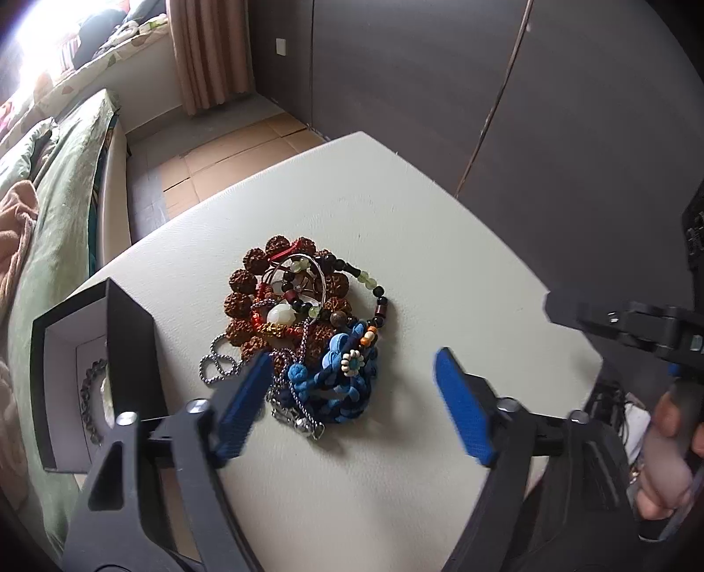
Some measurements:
Prompt: Compute the depth of the white oval bead at <281, 315> in camera coordinates. Answer in cm.
Response: about 16.0 cm

Prompt: What distance is there between the white oval bead at <281, 315> and the dark panelled wall at <440, 88>? Answer in cm.
Response: about 63.6 cm

Prompt: Camera distance of the surface at <405, 202>? Answer in cm.
Response: about 23.7 cm

Prompt: Give me the depth of the surface at <236, 166>. Answer in cm.
Response: about 93.1 cm

Prompt: What depth would a depth sensor at the camera report for the dark panelled wall at <440, 88>? Answer in cm.
Response: about 49.6 cm

